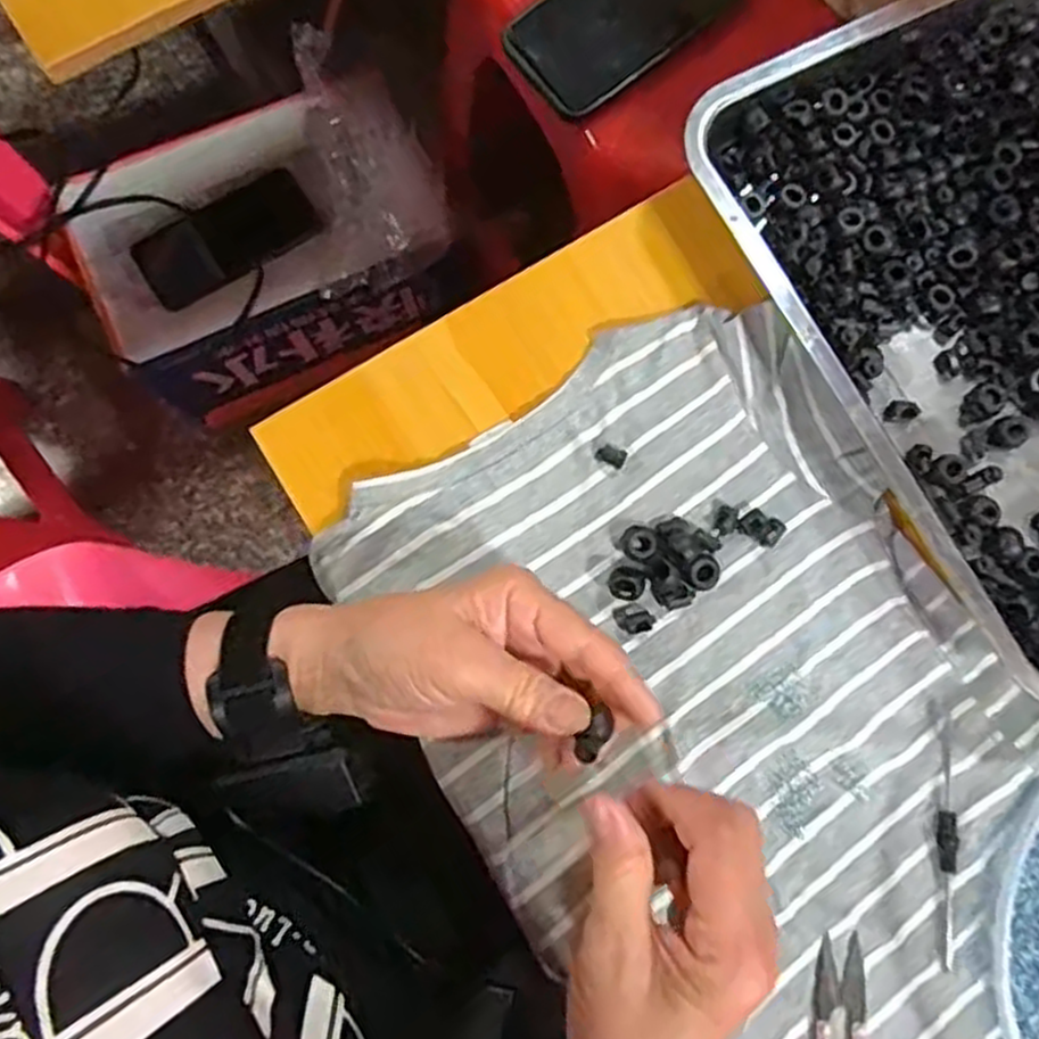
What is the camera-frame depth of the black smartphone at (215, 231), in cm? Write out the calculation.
Edges: (144, 280), (307, 194)
Actual span across the line of sight ≈ 17.3 cm
Span in the image = √((307 - 144)² + (280 - 194)²) = 184 px
Focal length ≈ 850 px
Depth = focal length · actual span / span in the image = 850 · 17.3 / 184 = 79.9 cm
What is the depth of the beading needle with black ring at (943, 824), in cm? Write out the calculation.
Edges: (945, 710), (945, 971)
Actual span across the line of sight ≈ 12.3 cm
Span in the image = 971 - 710 = 261 px
Depth = focal length · actual span / span in the image = 850 · 12.3 / 261 = 40.1 cm
